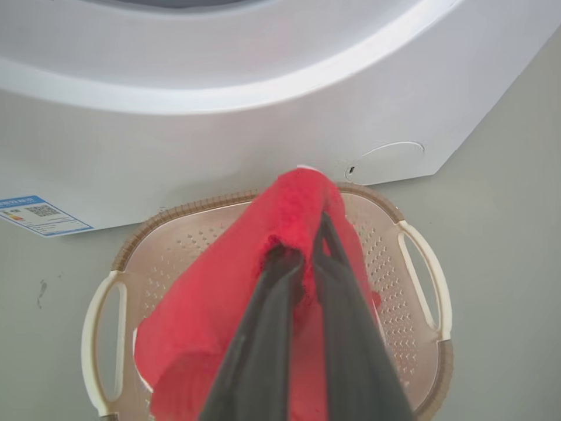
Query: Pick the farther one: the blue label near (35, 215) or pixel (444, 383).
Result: blue label near (35, 215)
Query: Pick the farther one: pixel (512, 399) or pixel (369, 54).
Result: pixel (512, 399)
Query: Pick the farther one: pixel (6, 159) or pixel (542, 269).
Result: pixel (542, 269)
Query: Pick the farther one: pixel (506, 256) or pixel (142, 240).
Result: pixel (506, 256)
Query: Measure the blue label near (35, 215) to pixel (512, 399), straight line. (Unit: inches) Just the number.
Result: 25.1
